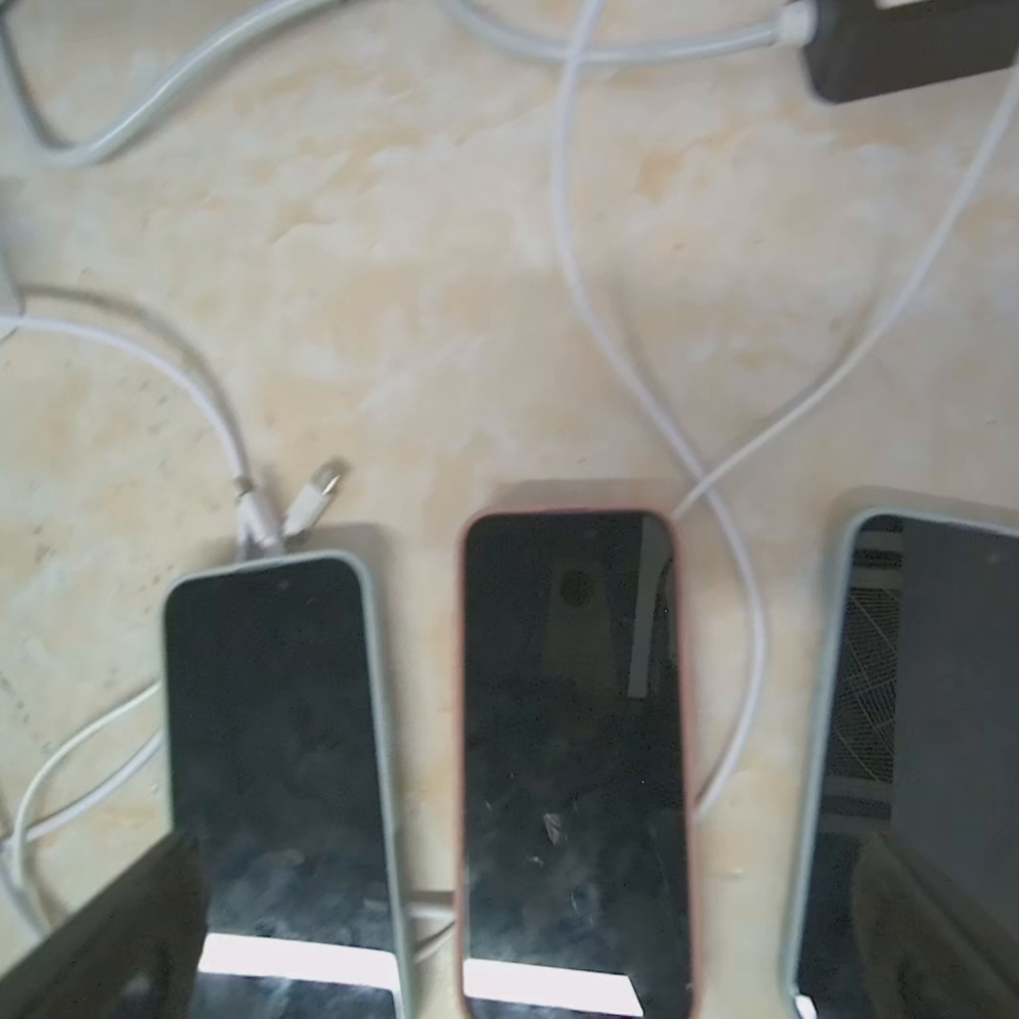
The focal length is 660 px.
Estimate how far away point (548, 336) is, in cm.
23.4
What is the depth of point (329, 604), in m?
0.22
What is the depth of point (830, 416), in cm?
21.9
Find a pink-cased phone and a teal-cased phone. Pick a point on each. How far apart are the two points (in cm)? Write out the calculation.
Pink-cased phone: at (572, 739), depth: about 20.3 cm
Teal-cased phone: at (277, 739), depth: about 21.5 cm
Offset in the image plane: about 9.6 cm
Depth offset = 21.5 - 20.3 = 1.2 cm
Distance = sqrt(offset in the image plane^2 + depth offset^2) = sqrt(9.6^2 + 1.2^2) = 9.7 cm
